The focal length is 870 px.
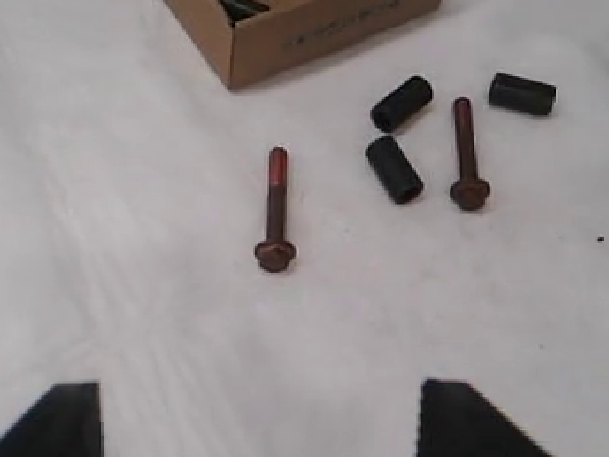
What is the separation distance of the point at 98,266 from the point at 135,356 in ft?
0.172

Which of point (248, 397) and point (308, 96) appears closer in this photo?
point (248, 397)

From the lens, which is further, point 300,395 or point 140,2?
point 140,2

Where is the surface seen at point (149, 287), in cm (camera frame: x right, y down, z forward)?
(-7.7, 3.0, 43.2)

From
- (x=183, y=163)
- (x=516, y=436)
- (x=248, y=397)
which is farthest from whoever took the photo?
(x=183, y=163)

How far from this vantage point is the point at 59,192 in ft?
1.484

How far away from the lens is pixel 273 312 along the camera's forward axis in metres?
0.433

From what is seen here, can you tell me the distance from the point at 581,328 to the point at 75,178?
0.271 meters

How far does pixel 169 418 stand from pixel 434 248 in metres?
0.164

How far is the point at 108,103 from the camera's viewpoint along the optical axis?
0.486 meters

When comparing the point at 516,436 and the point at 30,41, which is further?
the point at 30,41

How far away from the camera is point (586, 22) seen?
560mm

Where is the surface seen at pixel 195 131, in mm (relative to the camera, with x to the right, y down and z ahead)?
(-61, -54, 484)

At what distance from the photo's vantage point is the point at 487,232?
47.1cm

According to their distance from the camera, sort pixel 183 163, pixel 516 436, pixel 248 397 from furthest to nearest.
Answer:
1. pixel 183 163
2. pixel 248 397
3. pixel 516 436

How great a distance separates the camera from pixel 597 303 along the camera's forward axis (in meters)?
0.457

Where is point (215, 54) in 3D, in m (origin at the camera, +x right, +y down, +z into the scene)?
(-0.051, -0.099, 0.493)

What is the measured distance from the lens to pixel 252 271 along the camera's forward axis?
44.3cm

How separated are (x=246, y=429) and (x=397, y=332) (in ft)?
0.295

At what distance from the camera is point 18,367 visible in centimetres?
40.2

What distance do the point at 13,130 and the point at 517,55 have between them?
0.986 ft

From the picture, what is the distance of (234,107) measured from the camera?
495 mm
